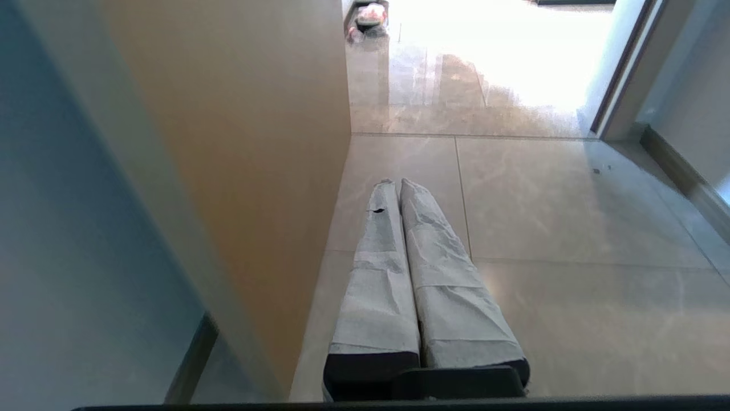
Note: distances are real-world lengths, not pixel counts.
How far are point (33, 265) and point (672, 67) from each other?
5.346ft

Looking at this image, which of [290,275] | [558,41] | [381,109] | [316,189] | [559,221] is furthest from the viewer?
[558,41]

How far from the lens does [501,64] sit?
6.277 feet

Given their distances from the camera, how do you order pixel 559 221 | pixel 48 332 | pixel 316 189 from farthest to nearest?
pixel 559 221
pixel 316 189
pixel 48 332

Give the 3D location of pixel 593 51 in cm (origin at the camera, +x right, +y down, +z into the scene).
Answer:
(123.7, -87.0, 200.4)

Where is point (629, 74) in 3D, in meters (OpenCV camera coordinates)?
(0.858, -0.445, 1.199)

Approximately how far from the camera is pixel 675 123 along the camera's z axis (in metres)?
1.182

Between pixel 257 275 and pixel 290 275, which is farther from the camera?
pixel 290 275

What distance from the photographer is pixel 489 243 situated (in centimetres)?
101.7

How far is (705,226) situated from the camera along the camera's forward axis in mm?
1031

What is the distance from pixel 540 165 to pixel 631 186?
27.5 cm

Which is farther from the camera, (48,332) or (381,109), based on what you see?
(381,109)

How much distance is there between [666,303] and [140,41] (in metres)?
1.100

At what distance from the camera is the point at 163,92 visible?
319 mm

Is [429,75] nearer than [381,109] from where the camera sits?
No

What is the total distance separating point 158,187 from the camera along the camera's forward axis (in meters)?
0.359

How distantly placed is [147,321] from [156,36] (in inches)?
19.53

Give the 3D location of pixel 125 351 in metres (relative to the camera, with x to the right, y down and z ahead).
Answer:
(-0.370, 0.216, 0.574)

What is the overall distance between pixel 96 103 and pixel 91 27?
0.208 ft

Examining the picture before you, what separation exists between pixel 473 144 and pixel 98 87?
49.53 inches

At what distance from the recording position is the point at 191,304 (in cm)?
75.8

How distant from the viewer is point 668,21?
1085mm

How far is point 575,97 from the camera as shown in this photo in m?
1.617
